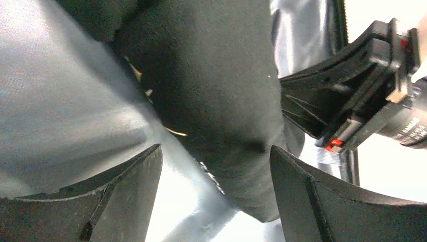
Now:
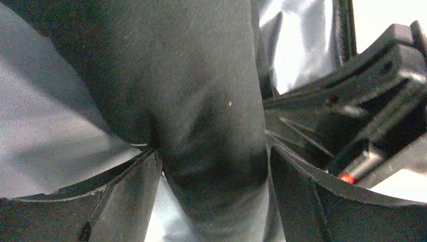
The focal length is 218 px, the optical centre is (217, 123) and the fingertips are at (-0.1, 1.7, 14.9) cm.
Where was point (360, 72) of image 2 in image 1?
[347, 58]
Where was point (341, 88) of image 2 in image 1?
[332, 70]
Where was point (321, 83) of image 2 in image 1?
[318, 67]
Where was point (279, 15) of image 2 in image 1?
[277, 12]
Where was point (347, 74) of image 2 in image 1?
[338, 60]
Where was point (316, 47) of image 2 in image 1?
[313, 40]
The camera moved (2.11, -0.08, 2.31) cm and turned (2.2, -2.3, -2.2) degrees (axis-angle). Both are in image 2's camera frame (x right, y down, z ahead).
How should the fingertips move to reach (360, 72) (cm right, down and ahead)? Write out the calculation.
Match in image 1: (347, 58)
Lens distortion: small
Without the rotation = (347, 58) rotated by (-2.2, 2.3, 2.2) degrees = (360, 71)
Parallax in y = 71 - 72 = -1 px, too small to triangulate
Depth ≈ 13.1 cm
Right of the camera = (x - centre x) × depth / focal length = (360 - 217) × 13.1 / 218 = 8.6 cm
Down from the camera = (y - centre y) × depth / focal length = (72 - 123) × 13.1 / 218 = -3.1 cm
Offset = (right, down, depth) - fingertips = (8.6, -3.1, 13.1) - (-0.1, 1.7, 14.9) = (8.7, -4.8, -1.8) cm
If I closed now, would that point be between the fingertips? no
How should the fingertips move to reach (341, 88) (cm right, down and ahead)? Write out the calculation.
Match in image 1: (332, 70)
Lens distortion: too large to triangulate
Depth ≈ 13.4 cm
Right of the camera = (x - centre x) × depth / focal length = (341 - 217) × 13.4 / 218 = 7.6 cm
Down from the camera = (y - centre y) × depth / focal length = (88 - 123) × 13.4 / 218 = -2.2 cm
Offset = (right, down, depth) - fingertips = (7.6, -2.2, 13.4) - (-0.1, 1.7, 14.9) = (7.7, -3.9, -1.5) cm
If I closed now, would that point be between the fingertips? no
